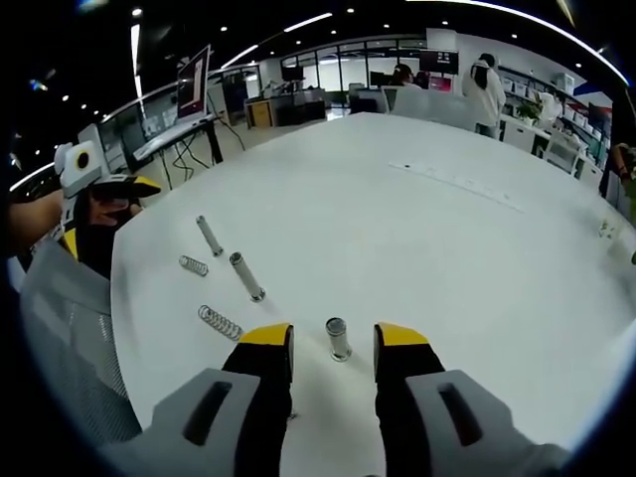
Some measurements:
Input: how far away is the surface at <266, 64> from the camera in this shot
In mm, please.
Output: about 4204 mm
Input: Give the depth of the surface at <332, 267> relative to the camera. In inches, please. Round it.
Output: about 9 in
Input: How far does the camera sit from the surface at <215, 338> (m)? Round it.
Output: about 0.17 m
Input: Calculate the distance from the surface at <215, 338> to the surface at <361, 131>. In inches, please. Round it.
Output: about 28 in
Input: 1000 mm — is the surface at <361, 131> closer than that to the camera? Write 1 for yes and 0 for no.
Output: 1
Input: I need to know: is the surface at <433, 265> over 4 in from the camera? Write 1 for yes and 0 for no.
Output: 1
